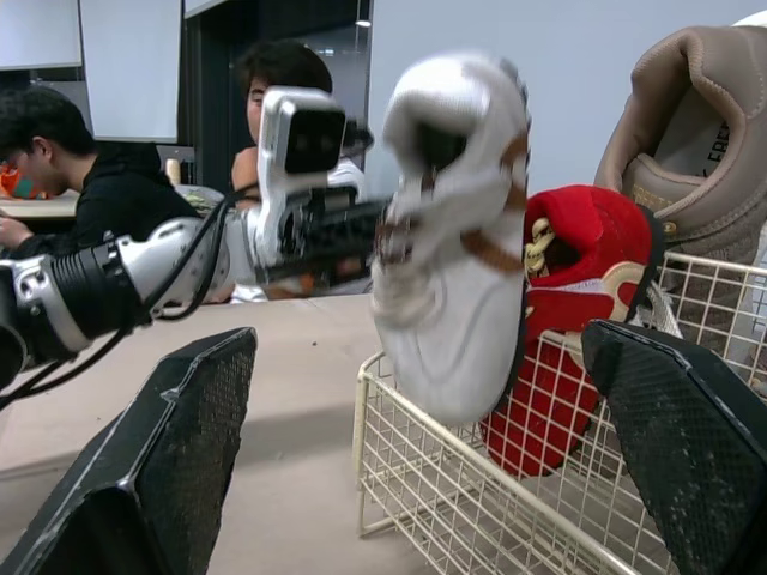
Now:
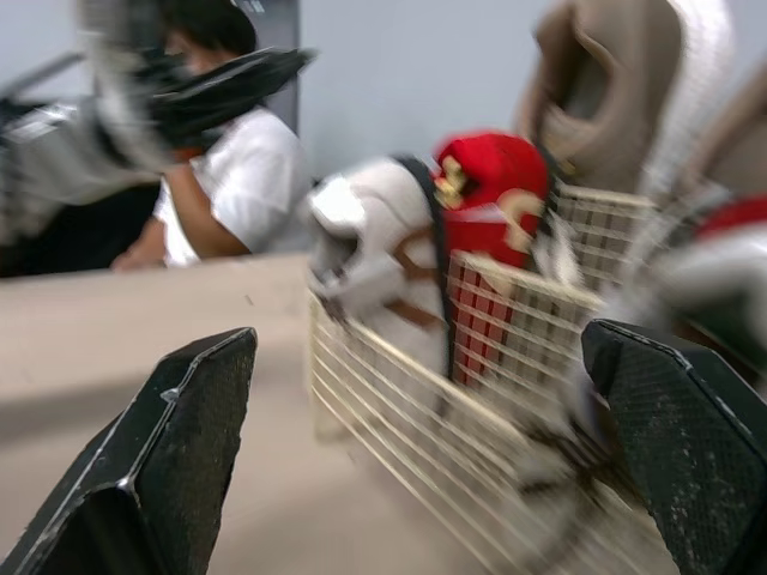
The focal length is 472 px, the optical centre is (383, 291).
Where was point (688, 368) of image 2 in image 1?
on the gripper
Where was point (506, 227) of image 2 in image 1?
[608, 304]
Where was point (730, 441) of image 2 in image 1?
on the gripper
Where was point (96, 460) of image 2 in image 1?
on the gripper
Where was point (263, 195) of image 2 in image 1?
hidden
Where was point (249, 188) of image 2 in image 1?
hidden
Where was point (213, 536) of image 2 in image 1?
on the gripper
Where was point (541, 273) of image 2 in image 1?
hidden
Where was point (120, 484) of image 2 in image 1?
on the gripper
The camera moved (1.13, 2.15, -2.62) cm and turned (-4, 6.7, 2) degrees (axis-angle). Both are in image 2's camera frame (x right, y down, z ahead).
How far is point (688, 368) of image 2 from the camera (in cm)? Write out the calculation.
Same point in image 1: it moves with the camera, so can't triangulate
Depth by eye ~ 7.1 cm
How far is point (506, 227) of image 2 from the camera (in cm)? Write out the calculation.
Same point in image 1: (608, 304)
Lens distortion: small
Without the rotation = (608, 304) rotated by (4, -6.7, -2) degrees = (543, 265)
Parallax in y = 265 - 227 = 38 px
Pixels from centre = 265 - 291 = -26 px
Depth = (focal length * move down - pixels from centre * move ahead) / parallax = (472 * 2.15 - (-26) * (-2.62)) / 38 = (1014.8 - 68.12) / 38 = 946.68 / 38 = 24.9 cm
